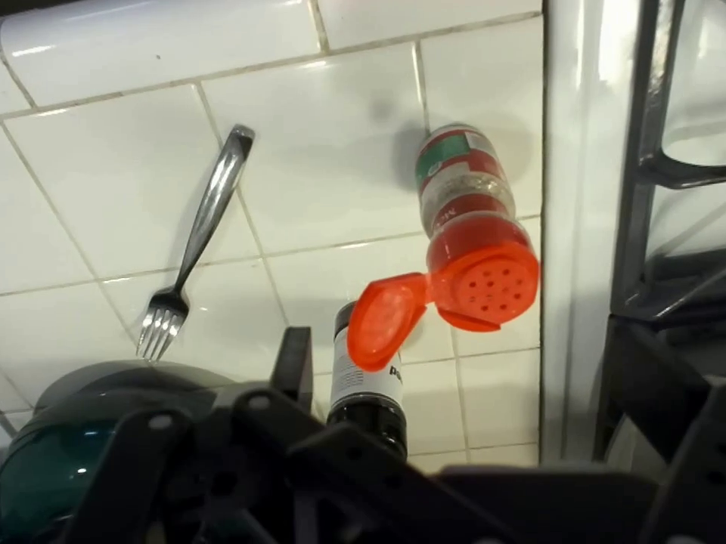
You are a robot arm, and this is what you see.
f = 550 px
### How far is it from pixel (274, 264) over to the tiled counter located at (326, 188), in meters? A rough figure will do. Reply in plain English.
The actual distance between pixel (274, 264) and the tiled counter located at (326, 188) is close to 0.06 metres.

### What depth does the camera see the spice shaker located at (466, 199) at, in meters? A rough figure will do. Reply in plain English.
The spice shaker located at (466, 199) appears at a camera distance of 0.24 metres.

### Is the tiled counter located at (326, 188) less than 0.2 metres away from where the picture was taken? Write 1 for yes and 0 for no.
0

